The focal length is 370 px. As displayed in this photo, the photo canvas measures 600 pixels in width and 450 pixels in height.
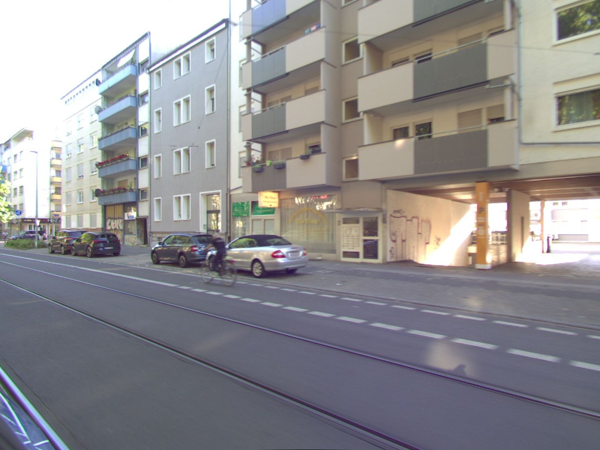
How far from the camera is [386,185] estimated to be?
16.2m

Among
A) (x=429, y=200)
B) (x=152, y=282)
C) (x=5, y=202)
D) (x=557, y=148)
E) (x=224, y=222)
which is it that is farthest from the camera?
(x=5, y=202)

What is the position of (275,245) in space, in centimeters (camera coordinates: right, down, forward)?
(-83, 68, 1276)

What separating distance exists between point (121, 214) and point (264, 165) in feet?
65.8

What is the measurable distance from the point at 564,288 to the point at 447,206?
1258 cm

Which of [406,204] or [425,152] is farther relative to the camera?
[406,204]

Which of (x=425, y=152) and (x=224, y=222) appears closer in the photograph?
(x=425, y=152)

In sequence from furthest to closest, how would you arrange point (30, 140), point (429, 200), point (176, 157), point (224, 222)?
point (30, 140) → point (176, 157) → point (224, 222) → point (429, 200)

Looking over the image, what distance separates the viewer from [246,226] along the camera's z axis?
2286 centimetres

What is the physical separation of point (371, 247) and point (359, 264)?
4680mm

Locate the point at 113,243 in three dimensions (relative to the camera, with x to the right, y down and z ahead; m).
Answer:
(-11.75, 1.15, 23.78)

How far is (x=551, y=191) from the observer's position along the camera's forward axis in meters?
18.2

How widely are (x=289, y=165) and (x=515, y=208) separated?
1043cm

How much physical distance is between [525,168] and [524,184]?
3.07 m

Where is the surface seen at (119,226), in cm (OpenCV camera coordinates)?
(-1693, 14, 3546)

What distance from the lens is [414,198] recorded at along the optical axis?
18233 mm

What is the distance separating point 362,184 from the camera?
17.1 metres

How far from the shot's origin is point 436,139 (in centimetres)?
1318

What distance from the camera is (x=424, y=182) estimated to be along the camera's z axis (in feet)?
49.5

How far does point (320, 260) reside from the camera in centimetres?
1751

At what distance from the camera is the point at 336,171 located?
17.6 meters

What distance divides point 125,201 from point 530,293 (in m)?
32.6
